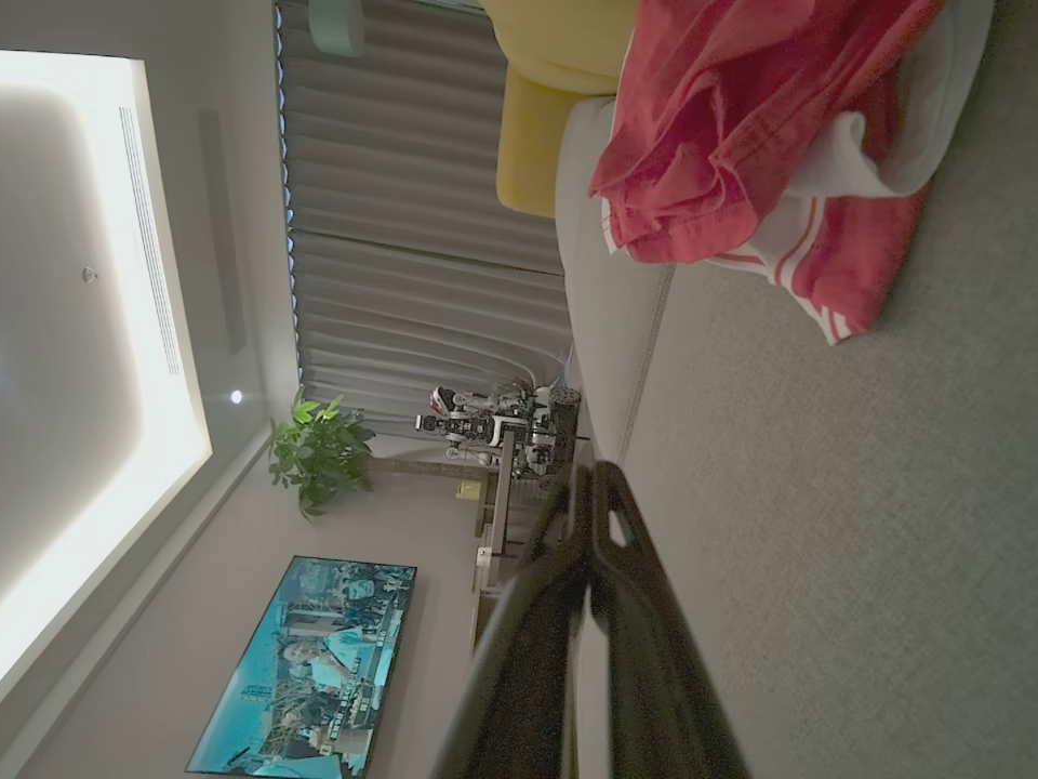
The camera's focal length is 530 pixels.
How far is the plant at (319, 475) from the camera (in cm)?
354.8
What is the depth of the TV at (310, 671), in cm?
261.4
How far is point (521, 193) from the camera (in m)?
2.834
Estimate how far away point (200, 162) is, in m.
3.031
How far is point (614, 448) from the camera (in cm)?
80.0
